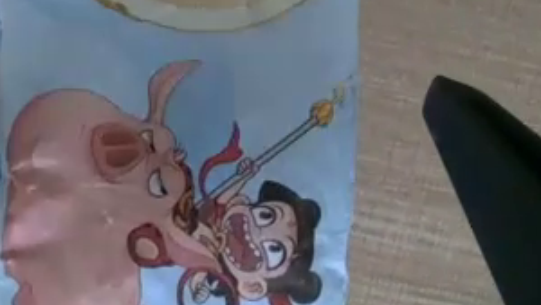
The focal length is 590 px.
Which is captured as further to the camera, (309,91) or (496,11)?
(496,11)

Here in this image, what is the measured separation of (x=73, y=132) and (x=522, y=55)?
0.180m

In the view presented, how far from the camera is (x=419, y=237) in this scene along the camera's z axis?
0.229 metres

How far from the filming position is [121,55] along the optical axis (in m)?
0.097

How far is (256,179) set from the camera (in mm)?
106

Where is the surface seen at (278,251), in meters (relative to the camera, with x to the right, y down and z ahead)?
(0.001, 0.018, 0.110)

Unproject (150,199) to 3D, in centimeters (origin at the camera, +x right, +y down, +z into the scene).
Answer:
(-2.2, 0.8, 10.2)

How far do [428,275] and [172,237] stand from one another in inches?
5.97

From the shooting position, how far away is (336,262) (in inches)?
4.57

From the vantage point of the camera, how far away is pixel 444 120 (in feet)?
0.409

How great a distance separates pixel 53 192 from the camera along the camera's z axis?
0.098m

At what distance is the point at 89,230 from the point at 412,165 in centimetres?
14.9

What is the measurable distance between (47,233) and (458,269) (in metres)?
0.175

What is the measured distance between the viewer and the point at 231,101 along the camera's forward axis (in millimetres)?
103

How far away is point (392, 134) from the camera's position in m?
0.221

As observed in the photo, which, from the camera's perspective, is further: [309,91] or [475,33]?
[475,33]

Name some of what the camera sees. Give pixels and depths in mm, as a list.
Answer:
- pack (175, 168): 102 mm
